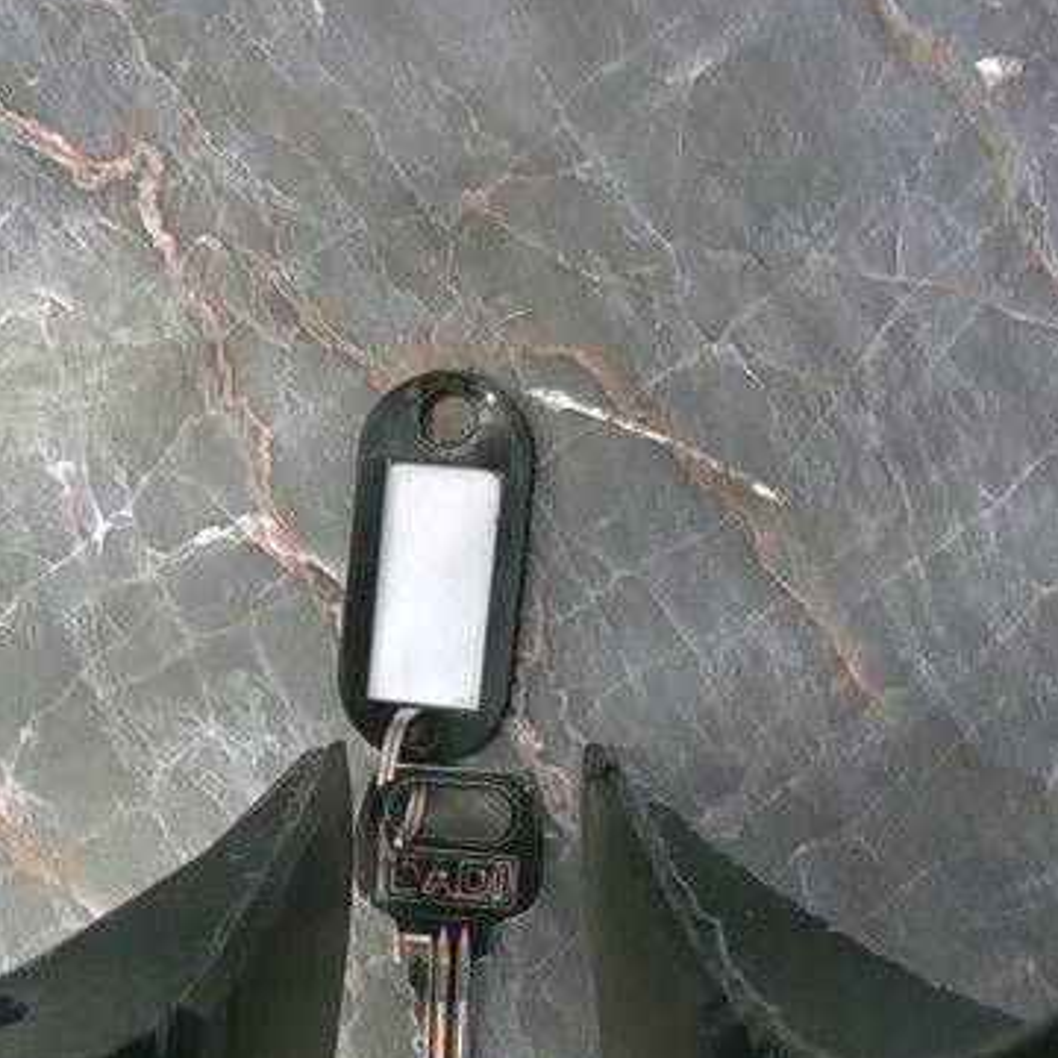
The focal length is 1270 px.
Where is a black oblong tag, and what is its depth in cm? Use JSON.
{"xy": [445, 421], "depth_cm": 15.8}
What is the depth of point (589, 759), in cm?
14.9
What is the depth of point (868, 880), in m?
0.158
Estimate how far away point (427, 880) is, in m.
0.160
